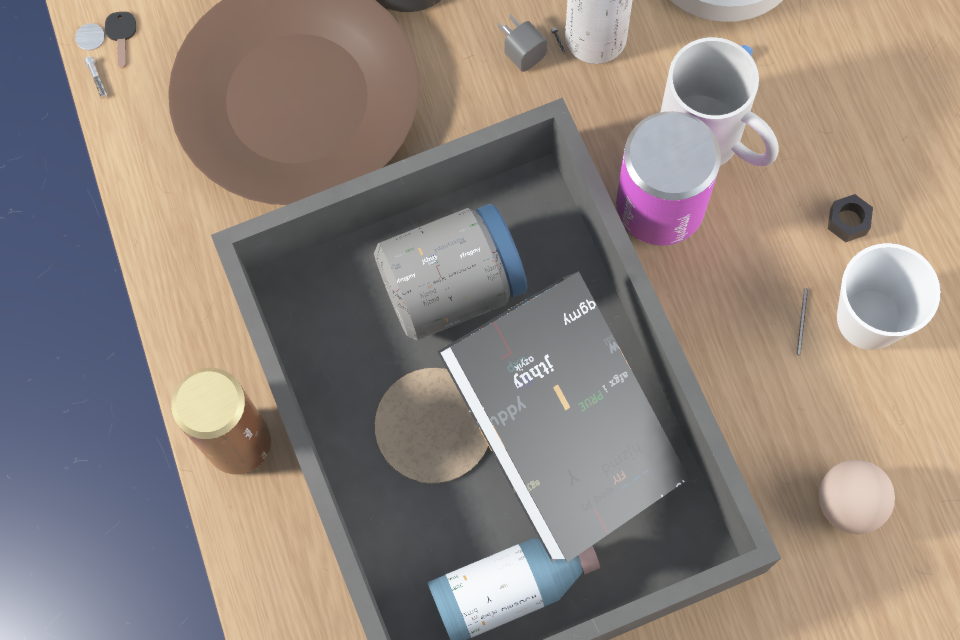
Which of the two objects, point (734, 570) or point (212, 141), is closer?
point (734, 570)

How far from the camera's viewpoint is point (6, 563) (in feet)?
6.694

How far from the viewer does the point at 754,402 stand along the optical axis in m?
1.242

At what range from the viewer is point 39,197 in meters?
2.194

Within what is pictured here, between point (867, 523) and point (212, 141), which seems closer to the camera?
point (867, 523)

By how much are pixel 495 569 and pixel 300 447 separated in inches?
6.77

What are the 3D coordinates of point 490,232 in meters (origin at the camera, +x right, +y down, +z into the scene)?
(0.008, -0.068, 1.203)

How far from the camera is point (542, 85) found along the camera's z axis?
4.359 feet

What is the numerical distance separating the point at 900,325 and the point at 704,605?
27.7cm

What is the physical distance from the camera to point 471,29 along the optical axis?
134.6cm

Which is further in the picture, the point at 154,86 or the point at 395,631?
the point at 154,86

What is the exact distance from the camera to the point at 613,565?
120.3cm

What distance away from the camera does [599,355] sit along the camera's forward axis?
1168 mm

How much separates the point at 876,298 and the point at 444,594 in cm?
42.7

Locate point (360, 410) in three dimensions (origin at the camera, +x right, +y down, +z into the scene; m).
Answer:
(-0.096, 0.073, 1.244)

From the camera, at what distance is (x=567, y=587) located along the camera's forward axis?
116.7 cm

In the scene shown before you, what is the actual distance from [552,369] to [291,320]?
9.50 inches

